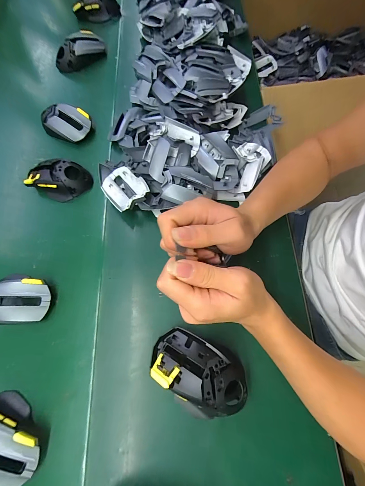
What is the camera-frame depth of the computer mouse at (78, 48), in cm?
51.1
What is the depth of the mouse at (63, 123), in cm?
44.3
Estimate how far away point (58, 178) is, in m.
0.385
